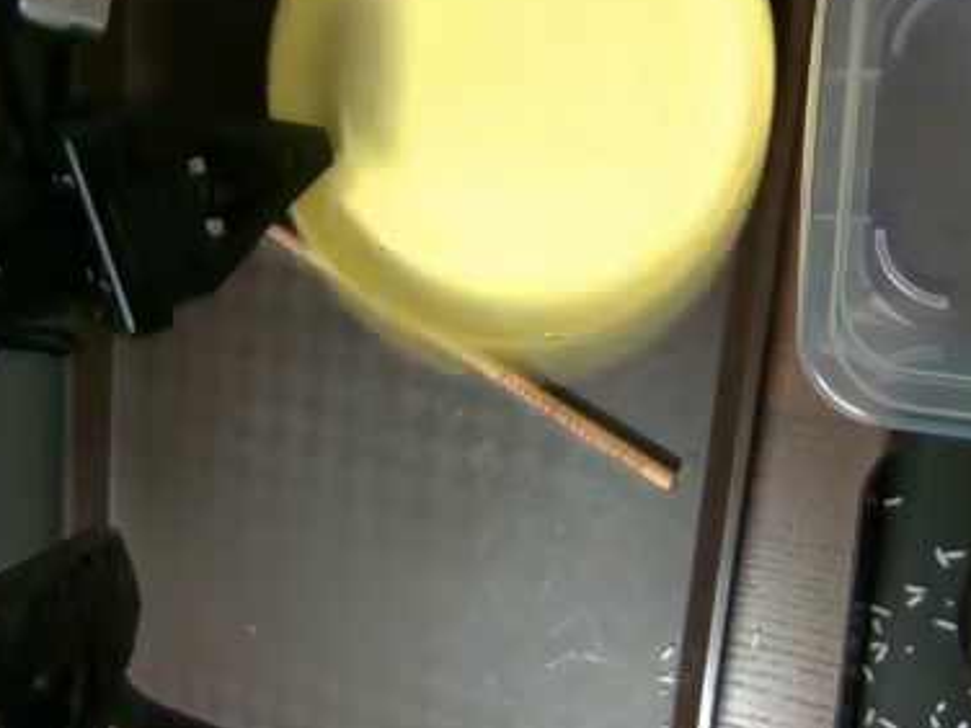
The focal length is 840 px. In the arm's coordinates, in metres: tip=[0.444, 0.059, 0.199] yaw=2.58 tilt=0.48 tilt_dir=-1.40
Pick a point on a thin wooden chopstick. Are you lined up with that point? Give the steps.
Thin wooden chopstick: at (577, 422)
Spot straight below the gripper: (736, 357)
Gap right in the picture ≈ -0.057 m
Gap up in the picture ≈ -0.026 m
Picture right, in the arm's axes = (cos(yaw), sin(yaw)) = (cos(2.58), sin(2.58)) = (-0.846, 0.533)
Picture up, in the arm's axes = (-sin(yaw), cos(yaw)) = (-0.533, -0.846)
Move = gap right × picture right + gap up × picture up = -0.057 × (-0.846, 0.533) + (-0.026) × (-0.533, -0.846) = (0.062, -0.008) m
Goal = tip + move = (0.444, 0.059) + (0.062, -0.008) = (0.506, 0.051) m
Distance to move = √(0.062² + (-0.008)²) = 0.063 m
Lined up (within 0.02 m)? 0.063 ≥ 0.02, so no
